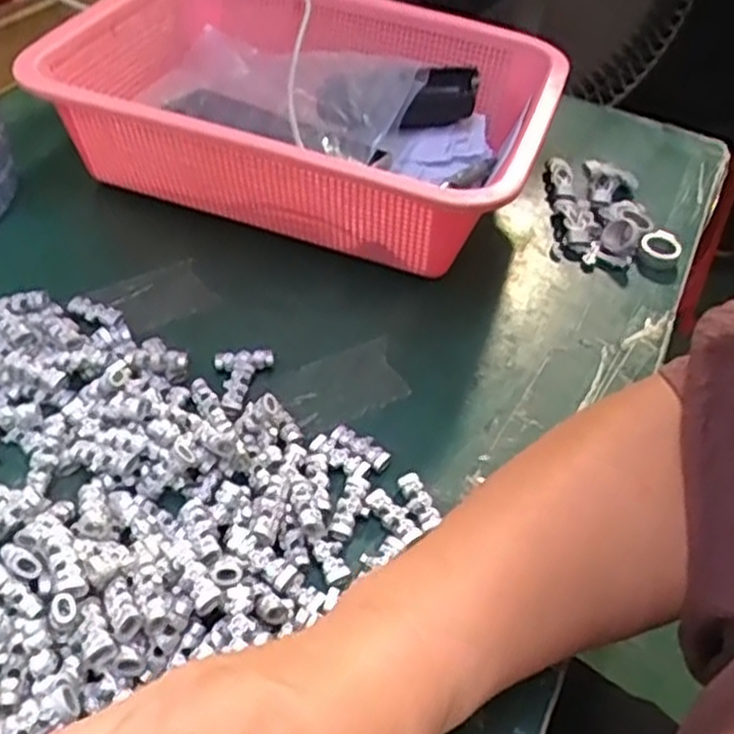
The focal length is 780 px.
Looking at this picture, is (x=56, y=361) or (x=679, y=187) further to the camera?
(x=679, y=187)

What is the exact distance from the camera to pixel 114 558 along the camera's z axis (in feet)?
0.984

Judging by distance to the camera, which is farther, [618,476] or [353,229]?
[353,229]

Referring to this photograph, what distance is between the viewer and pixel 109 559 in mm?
299

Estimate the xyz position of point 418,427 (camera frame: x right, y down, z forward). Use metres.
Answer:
(0.025, 0.030, 0.385)

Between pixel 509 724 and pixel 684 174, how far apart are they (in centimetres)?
42.6

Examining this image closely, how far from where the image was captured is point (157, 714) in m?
0.187

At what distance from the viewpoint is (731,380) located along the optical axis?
288mm

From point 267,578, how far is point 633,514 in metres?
0.142

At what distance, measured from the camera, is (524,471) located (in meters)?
0.299

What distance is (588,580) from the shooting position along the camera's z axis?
0.874 ft

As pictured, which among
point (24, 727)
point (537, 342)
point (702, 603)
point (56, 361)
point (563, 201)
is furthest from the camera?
point (563, 201)

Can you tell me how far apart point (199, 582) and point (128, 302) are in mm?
198

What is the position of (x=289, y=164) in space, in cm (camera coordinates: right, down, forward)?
(-4.0, -10.5, 40.2)

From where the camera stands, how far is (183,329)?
1.354ft

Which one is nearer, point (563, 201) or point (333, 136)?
point (333, 136)

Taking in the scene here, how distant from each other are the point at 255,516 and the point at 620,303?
26.8cm

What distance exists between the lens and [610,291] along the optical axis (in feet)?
1.572

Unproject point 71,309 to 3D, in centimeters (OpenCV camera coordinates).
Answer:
(-15.8, -3.1, 41.5)

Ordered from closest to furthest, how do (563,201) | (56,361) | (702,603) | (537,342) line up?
(702,603)
(56,361)
(537,342)
(563,201)

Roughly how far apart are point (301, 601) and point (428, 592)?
3.09 inches

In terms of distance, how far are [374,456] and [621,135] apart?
1.262 ft

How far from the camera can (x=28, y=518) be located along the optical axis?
0.320 metres
